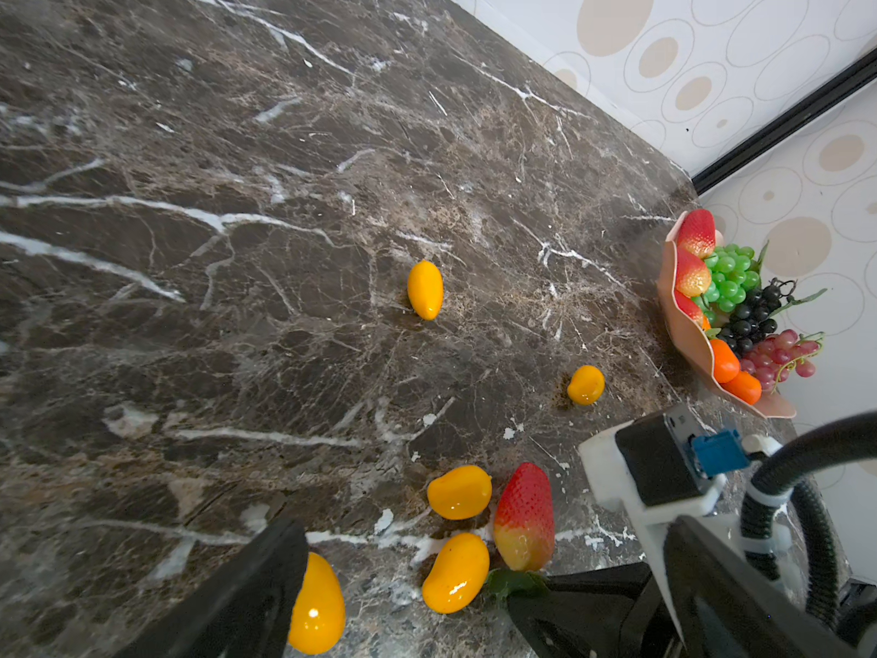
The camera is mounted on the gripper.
The vertical direction in the picture that takes the strawberry located at (x=523, y=531) to the fruit bowl located at (x=687, y=336) is up.
The answer for where the fruit bowl located at (x=687, y=336) is vertically in the image relative to the yellow oval fruit located at (x=457, y=577) is up.
Since the fruit bowl located at (x=687, y=336) won't move, the yellow oval fruit located at (x=457, y=577) must go to the right in the image to meet it.
Left/right direction to push the strawberry located at (x=523, y=531) to the fruit bowl located at (x=687, y=336): right.
the strawberry located at (x=523, y=531) is the destination; in depth from the camera, the fruit bowl located at (x=687, y=336) goes closer
Camera depth of the yellow oval fruit located at (x=457, y=577) relative to the fruit bowl located at (x=687, y=336): closer.
